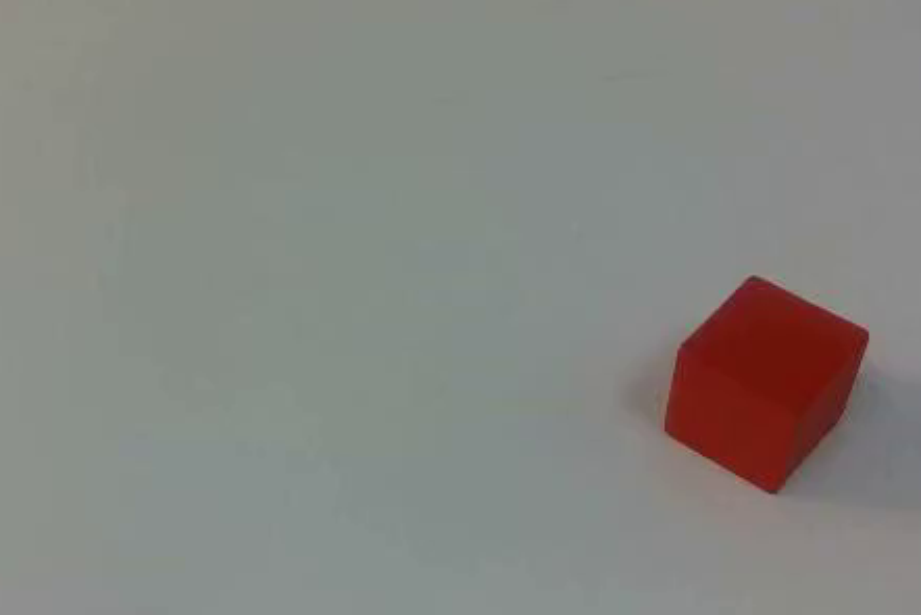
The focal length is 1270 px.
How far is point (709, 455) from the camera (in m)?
0.484
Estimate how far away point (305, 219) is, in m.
0.592
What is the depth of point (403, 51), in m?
0.667
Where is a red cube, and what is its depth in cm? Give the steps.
Position in the image: (763, 382)
Edges: (719, 465), (802, 299)
Size in the image = sqrt((802 - 719)**2 + (465 - 299)**2) = 186 px
Actual size ~ 6.7 cm
Depth = focal length * actual size / size in the image = 1270 * 6.7 / 186 = 45.7 cm
